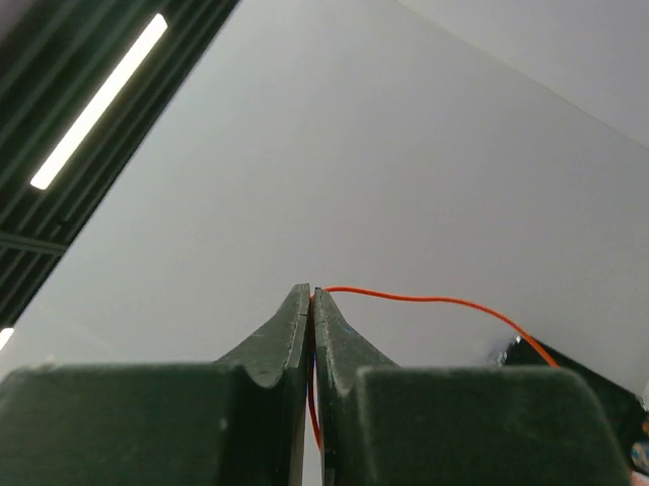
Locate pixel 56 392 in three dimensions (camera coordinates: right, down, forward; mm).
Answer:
(-21, 12, 32)

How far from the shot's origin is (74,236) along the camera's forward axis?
2390mm

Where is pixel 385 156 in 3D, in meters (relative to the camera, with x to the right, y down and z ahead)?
(0.126, -0.164, 0.722)

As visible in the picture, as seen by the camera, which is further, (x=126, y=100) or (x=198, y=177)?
(x=126, y=100)

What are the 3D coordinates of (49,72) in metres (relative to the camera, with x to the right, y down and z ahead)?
(-1.127, -0.736, 1.655)

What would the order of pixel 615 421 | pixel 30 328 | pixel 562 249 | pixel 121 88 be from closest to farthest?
pixel 615 421, pixel 30 328, pixel 562 249, pixel 121 88

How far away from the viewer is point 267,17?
739 mm

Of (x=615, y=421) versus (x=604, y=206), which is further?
(x=604, y=206)

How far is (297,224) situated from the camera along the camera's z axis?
0.70m

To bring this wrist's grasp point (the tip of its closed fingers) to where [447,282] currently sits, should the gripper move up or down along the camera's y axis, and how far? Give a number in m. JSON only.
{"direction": "down", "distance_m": 0.046}

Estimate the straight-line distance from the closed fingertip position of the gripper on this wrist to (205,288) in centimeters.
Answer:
57.1

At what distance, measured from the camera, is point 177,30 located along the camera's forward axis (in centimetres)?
214.6

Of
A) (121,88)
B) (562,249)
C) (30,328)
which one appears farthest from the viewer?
(121,88)

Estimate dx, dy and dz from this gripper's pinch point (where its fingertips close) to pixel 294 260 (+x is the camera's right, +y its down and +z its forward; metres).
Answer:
(-0.037, 0.006, 0.547)

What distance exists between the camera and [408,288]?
0.70 meters

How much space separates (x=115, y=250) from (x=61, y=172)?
1.72 meters

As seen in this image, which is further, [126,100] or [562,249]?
[126,100]

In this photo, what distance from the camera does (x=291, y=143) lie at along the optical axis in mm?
717

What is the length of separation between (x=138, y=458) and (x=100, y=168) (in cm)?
257.6

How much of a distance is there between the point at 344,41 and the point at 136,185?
46.5 centimetres

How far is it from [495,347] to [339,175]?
1.345 ft

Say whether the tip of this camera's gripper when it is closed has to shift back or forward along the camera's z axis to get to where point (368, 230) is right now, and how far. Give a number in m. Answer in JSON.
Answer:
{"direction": "forward", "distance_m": 0.557}

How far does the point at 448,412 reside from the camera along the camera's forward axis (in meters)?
0.03

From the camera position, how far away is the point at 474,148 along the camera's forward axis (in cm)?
73.1

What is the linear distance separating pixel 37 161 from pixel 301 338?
2.27m

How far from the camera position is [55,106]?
176.4 centimetres

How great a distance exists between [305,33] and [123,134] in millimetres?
1877
